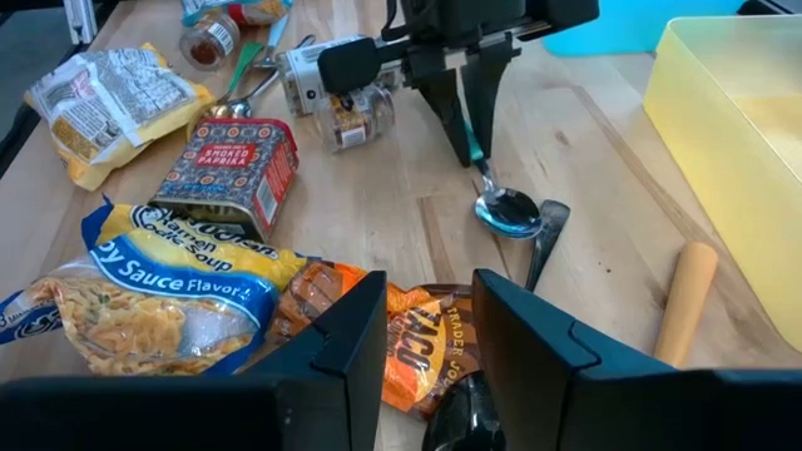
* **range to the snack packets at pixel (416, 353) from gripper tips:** 11.1 cm
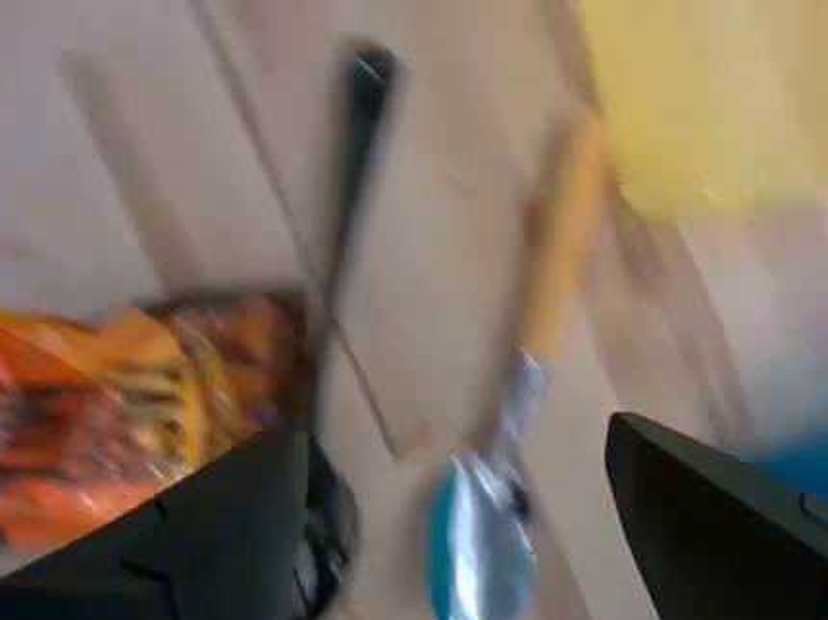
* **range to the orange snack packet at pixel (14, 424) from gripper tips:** 12.2 cm
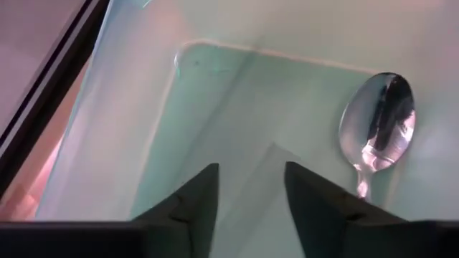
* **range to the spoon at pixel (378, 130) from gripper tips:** 8.3 cm
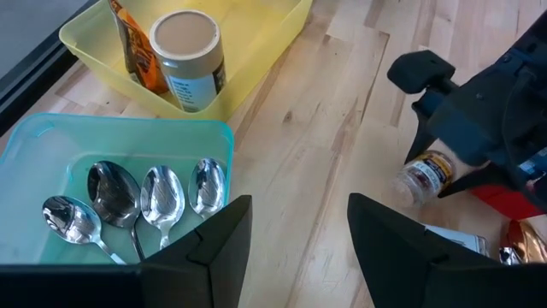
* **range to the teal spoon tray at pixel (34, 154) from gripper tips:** 27.4 cm
